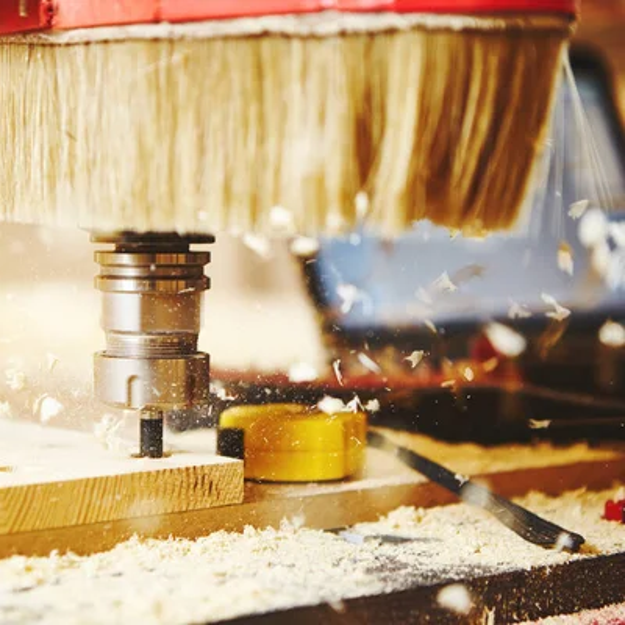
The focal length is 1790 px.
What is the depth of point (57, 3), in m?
0.735
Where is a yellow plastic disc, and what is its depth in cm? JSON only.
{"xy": [297, 442], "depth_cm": 86.5}
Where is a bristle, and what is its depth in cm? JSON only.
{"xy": [232, 128], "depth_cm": 70.9}
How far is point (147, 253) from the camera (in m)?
0.773
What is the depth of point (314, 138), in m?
0.701
